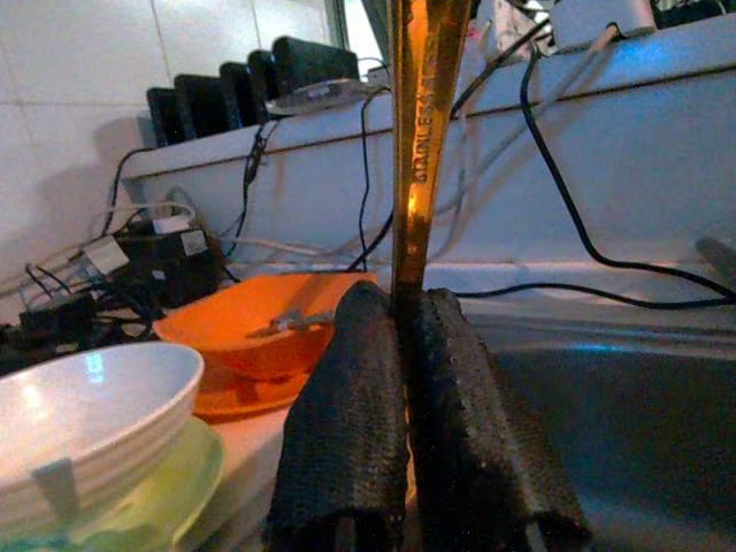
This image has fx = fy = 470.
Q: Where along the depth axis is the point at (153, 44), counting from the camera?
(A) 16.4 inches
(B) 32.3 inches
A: (B) 32.3 inches
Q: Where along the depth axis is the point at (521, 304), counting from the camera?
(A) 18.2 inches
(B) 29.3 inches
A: (A) 18.2 inches
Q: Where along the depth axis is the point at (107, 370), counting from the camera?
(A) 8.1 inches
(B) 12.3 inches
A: (B) 12.3 inches
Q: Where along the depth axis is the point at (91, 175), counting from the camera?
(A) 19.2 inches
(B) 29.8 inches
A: (B) 29.8 inches
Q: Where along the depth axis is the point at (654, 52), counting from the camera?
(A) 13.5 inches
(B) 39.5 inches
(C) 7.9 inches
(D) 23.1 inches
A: (A) 13.5 inches
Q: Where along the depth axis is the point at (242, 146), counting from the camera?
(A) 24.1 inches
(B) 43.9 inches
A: (A) 24.1 inches
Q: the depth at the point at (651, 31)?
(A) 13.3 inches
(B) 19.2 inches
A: (A) 13.3 inches
